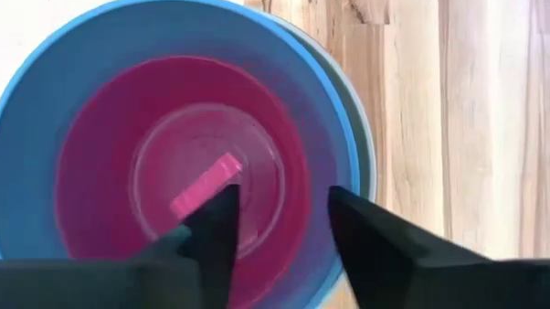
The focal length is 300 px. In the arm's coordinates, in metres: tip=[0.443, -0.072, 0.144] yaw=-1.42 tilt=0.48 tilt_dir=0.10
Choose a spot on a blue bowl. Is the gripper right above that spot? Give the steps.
Blue bowl: pixel (28, 136)
Where the gripper would land: (268, 191)
Gap right in the image: about -0.110 m
Gap up in the image: about 0.027 m
Image right, in the arm's axes = (cos(yaw), sin(yaw)) = (cos(-1.42), sin(-1.42)) = (0.150, -0.989)
Image up, in the arm's axes = (-sin(yaw), cos(yaw)) = (0.989, 0.150)
Move = gap right * image right + gap up * image up = -0.110 * (0.150, -0.989) + 0.027 * (0.989, 0.150) = (0.010, 0.113) m
New position = tip + move = (0.443, -0.072) + (0.010, 0.113) = (0.453, 0.041) m
Length of the move = sqrt(0.010^2 + 0.113^2) = 0.113 m
Lined up (within 0.02 m)? 0.113 >= 0.02, so no
